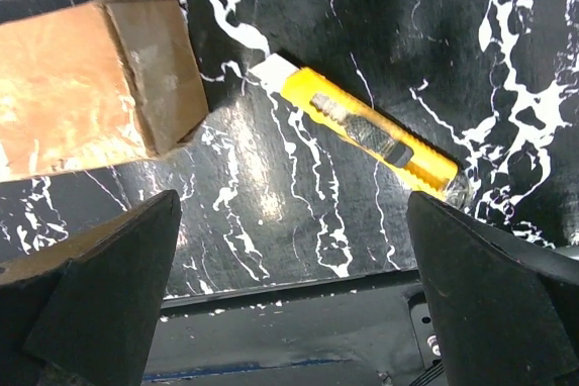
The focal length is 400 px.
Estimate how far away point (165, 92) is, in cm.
19.5
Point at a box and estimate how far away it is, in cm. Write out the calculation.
Pixel: (89, 85)
Endpoints: (68, 8), (91, 166)
Apparent span = √((91 − 68)² + (166 − 8)²) = 160 px
Physical span ≈ 7.1 cm
Distance = focal length × physical span ÷ apparent span = 400 × 7.1 ÷ 160 = 17.8 cm
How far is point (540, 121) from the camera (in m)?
0.220
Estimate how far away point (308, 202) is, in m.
0.261
